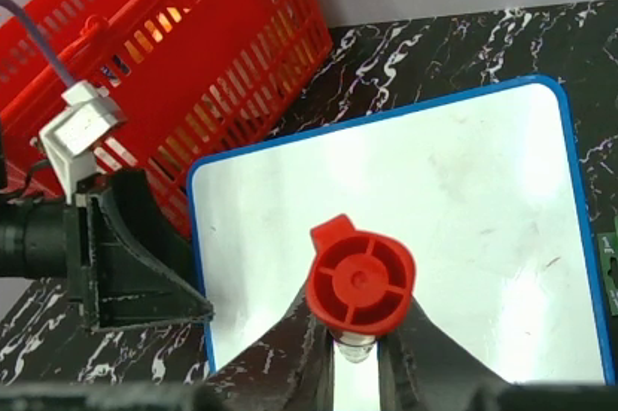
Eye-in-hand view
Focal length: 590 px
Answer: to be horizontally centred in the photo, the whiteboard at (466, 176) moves left.
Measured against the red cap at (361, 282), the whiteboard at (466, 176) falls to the right in the image.
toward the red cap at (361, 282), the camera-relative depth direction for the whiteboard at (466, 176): closer
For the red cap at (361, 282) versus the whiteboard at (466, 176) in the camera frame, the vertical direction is down.
